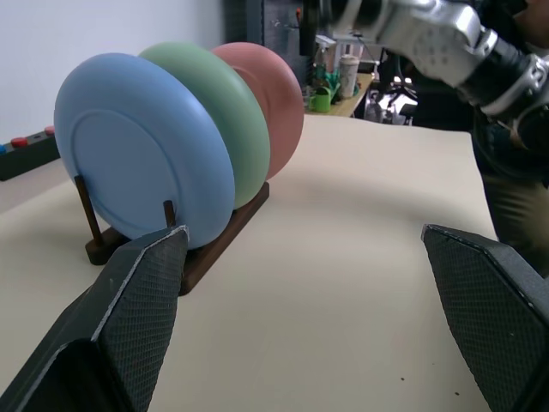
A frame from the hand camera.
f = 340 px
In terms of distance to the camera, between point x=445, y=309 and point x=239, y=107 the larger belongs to point x=239, y=107.
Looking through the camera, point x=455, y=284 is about 8 cm away.
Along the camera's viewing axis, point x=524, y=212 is 87 cm out.
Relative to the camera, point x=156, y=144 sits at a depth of 25 cm.
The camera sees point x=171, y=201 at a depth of 27 cm.
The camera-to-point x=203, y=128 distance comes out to 25 cm.
